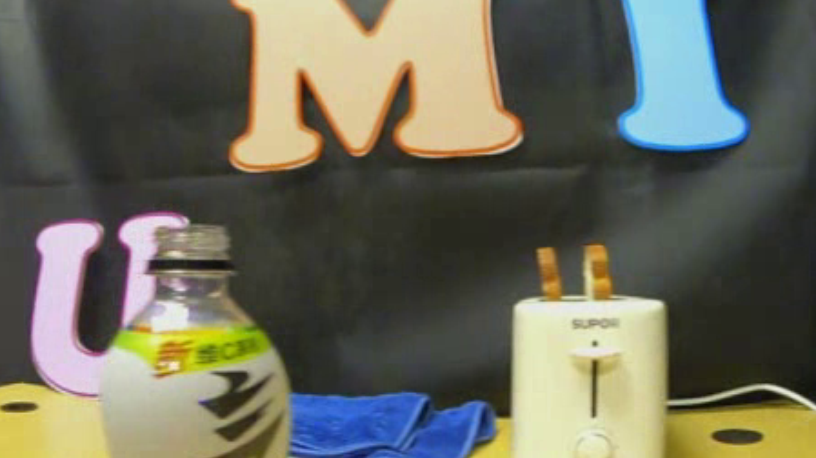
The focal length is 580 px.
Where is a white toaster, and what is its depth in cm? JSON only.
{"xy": [589, 389], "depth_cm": 41.1}
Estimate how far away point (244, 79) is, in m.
0.681
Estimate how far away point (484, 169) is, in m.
0.662
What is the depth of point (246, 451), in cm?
15.4
